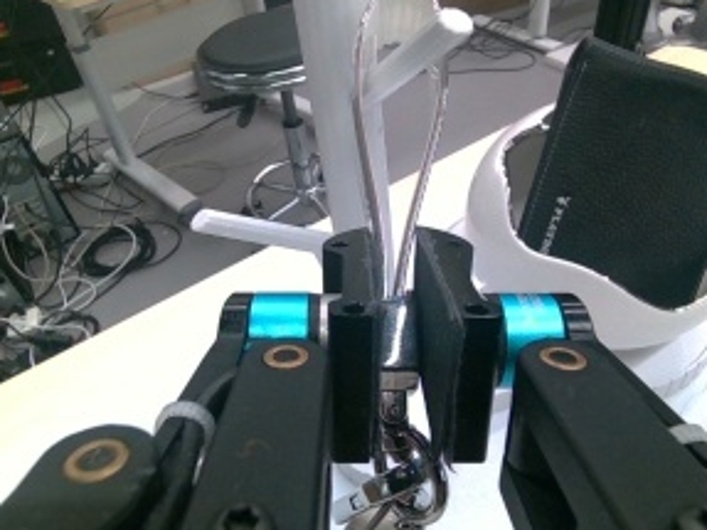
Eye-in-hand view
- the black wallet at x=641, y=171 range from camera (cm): 24.6
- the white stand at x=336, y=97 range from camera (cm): 15.1
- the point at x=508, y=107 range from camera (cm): 186.3
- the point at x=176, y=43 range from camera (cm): 162.8
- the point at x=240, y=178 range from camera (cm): 166.0
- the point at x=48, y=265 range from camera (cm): 139.0
